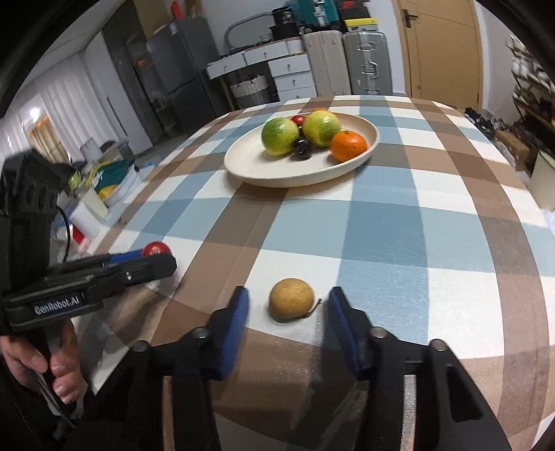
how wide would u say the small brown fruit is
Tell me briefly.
Maybe 2.6 cm.
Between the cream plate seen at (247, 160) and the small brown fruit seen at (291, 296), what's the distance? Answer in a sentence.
My estimate is 22.0 cm.
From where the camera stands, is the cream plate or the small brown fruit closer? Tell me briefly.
Should be the small brown fruit.
